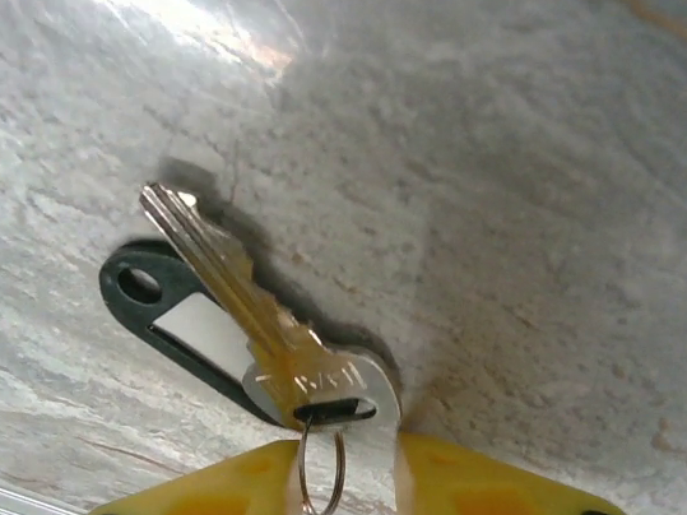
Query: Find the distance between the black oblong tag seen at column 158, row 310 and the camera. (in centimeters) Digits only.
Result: 7.8
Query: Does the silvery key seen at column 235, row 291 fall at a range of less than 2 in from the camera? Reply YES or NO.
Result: NO.
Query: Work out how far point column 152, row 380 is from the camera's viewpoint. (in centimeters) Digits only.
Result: 9.7
